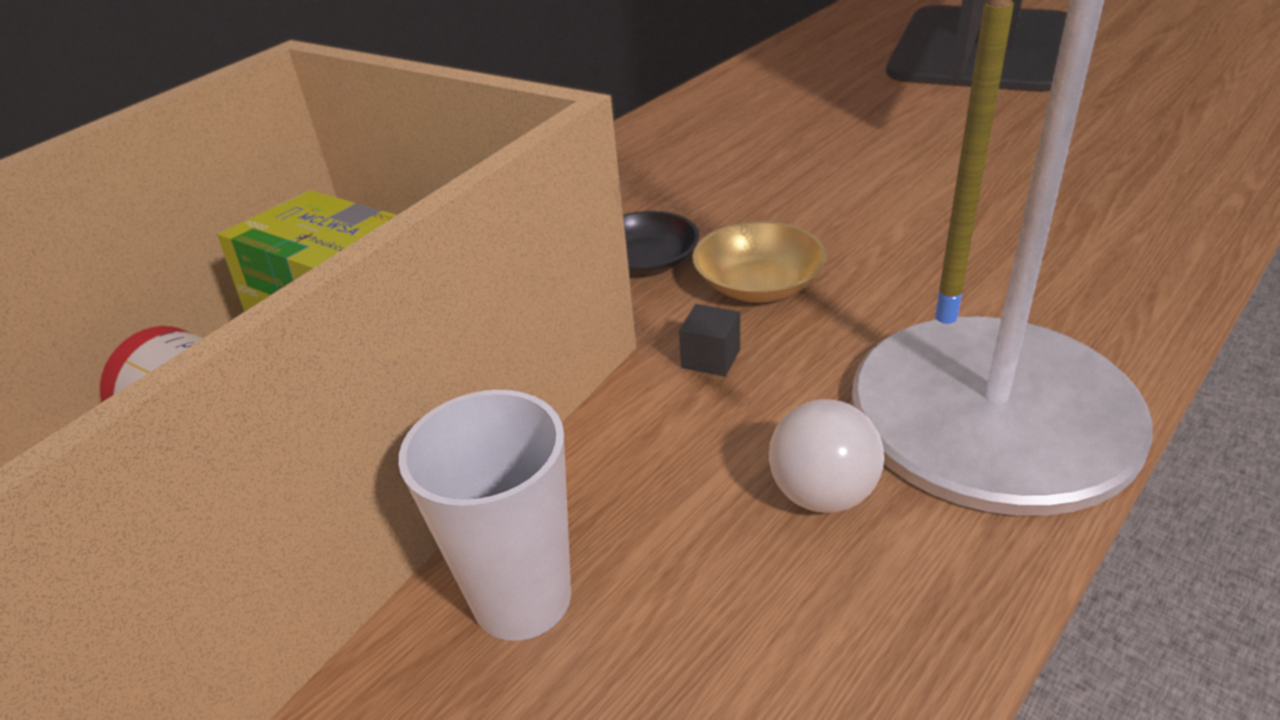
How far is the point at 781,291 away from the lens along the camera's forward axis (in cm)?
57.3

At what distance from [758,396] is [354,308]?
0.838ft

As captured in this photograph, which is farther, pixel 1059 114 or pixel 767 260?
pixel 767 260

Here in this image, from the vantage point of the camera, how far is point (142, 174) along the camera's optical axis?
51.9cm

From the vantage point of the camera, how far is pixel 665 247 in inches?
26.06

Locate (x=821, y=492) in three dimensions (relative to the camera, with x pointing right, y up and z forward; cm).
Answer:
(8.7, -6.4, 42.2)

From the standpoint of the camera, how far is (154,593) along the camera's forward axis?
31.7 cm

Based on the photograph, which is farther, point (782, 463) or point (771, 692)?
point (782, 463)

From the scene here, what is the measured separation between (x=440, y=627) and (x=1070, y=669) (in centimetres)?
116.8

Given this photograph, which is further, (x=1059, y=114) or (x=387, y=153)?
(x=387, y=153)

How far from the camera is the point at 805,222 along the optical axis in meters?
0.682

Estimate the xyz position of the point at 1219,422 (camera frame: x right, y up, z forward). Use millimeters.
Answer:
(1081, -117, 1640)

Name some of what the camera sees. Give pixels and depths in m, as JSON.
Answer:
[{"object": "monitor", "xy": [937, 43], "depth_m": 0.931}, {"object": "cup", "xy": [505, 529], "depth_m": 0.349}]

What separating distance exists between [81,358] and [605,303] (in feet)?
1.020

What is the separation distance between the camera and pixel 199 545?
328mm

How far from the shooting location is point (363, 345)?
369 mm

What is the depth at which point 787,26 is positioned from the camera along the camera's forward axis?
151.2 centimetres

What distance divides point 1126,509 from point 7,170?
1.977 ft
